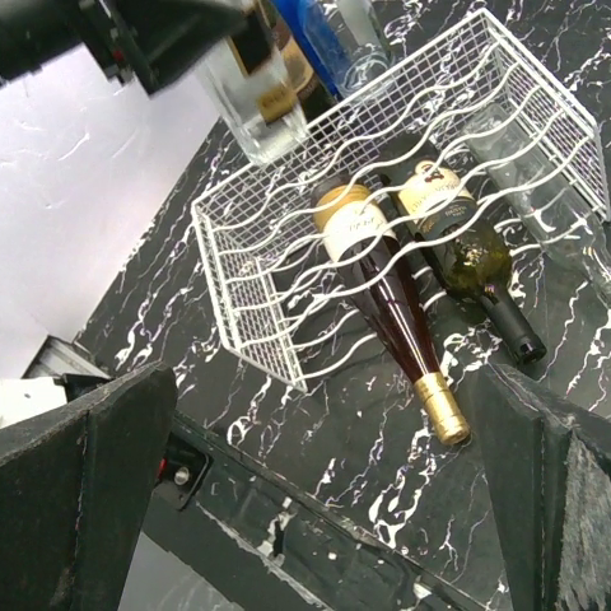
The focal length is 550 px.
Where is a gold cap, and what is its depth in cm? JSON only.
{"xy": [433, 391], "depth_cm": 50.8}
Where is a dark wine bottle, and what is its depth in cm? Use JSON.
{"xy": [350, 222], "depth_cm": 59.0}
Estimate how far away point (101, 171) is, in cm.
85.1
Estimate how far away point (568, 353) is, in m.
0.513
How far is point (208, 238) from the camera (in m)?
0.603
